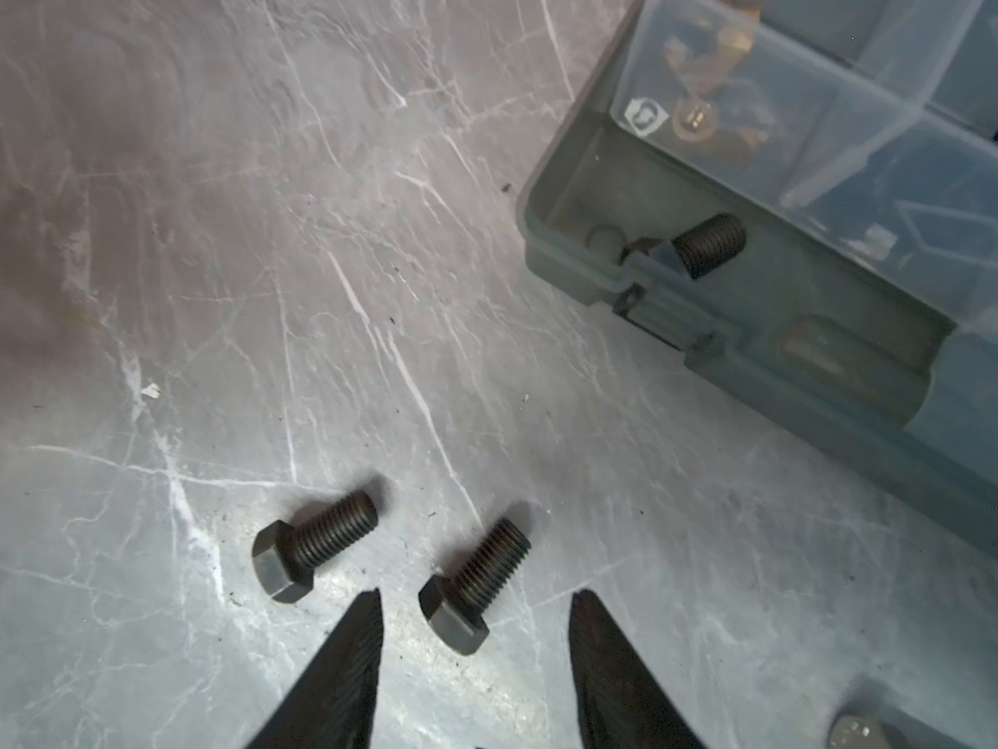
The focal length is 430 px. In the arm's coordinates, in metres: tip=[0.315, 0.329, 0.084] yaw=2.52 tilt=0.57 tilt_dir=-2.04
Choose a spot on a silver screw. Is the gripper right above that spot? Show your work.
Silver screw: at (861, 737)
Where the gripper would land: (486, 539)
Offset right in the picture ≈ 0.124 m
Offset up in the picture ≈ -0.058 m
Picture right, in the arm's axes = (cos(yaw), sin(yaw)) = (cos(2.52), sin(2.52)) = (-0.813, 0.582)
Picture up, in the arm's axes = (-sin(yaw), cos(yaw)) = (-0.582, -0.813)
Move = offset right × picture right + offset up × picture up = 0.124 × (-0.813, 0.582) + (-0.058) × (-0.582, -0.813) = (-0.067, 0.119) m
Goal = tip + move = (0.315, 0.329) + (-0.067, 0.119) = (0.248, 0.448) m
Distance to move = √((-0.067)² + 0.119²) = 0.137 m
Lined up (within 0.02 m)? 0.137 ≥ 0.02, so no
